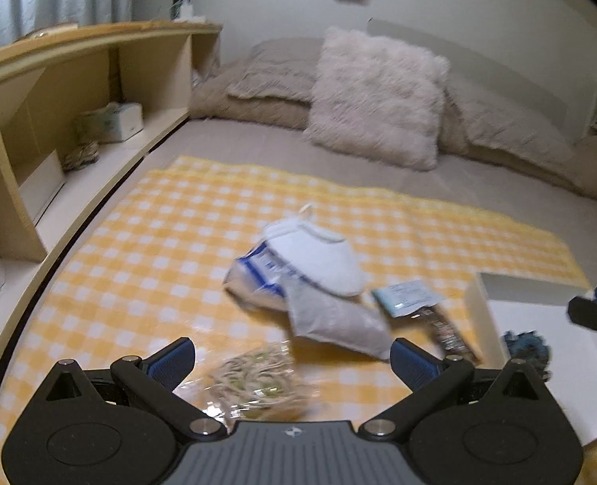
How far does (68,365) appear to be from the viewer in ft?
0.230

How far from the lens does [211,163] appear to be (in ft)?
1.871

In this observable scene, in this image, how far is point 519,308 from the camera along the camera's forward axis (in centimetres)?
36.6

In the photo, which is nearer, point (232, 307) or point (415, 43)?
point (232, 307)

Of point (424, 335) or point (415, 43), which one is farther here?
point (415, 43)

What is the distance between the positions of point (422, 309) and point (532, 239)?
45.5cm

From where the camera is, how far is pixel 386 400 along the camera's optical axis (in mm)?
257

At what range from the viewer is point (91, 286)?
0.950 ft

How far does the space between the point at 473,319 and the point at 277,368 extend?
280 mm

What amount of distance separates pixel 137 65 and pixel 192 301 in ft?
2.706

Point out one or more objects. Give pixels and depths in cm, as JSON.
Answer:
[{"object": "mask", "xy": [317, 255], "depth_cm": 33.5}]

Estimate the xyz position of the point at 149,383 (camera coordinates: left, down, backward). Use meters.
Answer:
(0.044, 0.041, -0.072)

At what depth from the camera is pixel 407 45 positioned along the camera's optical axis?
0.650 metres

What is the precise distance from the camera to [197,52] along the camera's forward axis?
3.024 feet

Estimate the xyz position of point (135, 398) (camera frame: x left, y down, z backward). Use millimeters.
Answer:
(47, 44, -67)

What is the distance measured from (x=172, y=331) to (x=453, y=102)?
3.525 ft

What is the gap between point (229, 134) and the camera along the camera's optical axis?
72.9cm

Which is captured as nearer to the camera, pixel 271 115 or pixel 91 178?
pixel 91 178
